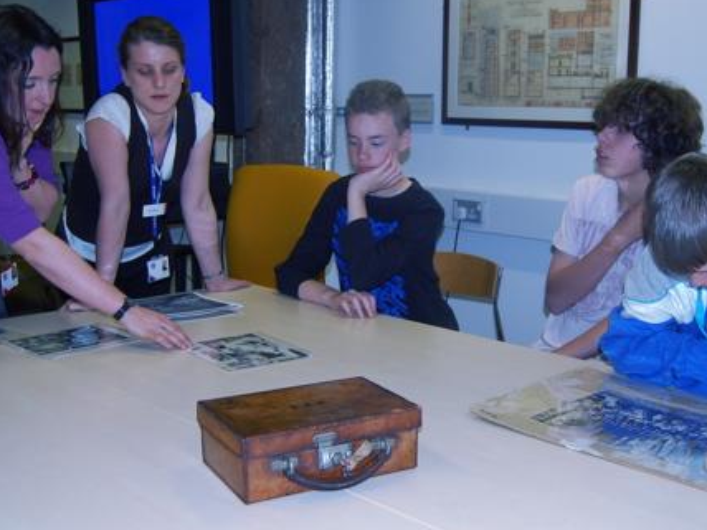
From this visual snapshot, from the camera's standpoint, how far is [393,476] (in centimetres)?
121

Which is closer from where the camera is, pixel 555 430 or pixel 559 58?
pixel 555 430

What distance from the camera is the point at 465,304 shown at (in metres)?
3.68

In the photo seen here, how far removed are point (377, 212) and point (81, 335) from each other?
0.78 metres

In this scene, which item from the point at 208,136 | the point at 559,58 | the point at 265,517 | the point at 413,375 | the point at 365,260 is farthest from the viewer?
the point at 559,58

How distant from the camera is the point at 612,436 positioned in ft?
4.30

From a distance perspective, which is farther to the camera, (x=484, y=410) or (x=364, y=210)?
(x=364, y=210)

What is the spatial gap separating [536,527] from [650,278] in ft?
2.16

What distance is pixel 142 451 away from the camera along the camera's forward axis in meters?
1.29

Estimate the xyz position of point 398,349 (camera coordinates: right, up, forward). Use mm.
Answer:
(94, -172, 1816)

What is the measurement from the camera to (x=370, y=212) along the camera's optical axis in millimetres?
2273

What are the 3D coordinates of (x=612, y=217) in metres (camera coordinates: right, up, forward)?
(0.67, 0.12, 2.26)

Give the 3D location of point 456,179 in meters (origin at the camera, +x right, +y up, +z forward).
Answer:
(0.42, 0.35, 3.59)

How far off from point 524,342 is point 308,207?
3.92 feet

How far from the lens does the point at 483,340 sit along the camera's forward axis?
1876 millimetres

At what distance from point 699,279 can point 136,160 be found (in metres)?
1.55

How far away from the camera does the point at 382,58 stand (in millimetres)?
3785

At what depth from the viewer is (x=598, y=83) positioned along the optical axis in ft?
10.1

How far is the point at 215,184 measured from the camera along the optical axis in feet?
12.6

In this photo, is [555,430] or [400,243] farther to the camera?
[400,243]

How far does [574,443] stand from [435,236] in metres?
0.99

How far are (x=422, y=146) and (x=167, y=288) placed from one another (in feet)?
4.50

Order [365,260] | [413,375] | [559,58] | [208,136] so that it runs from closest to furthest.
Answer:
[413,375]
[365,260]
[208,136]
[559,58]
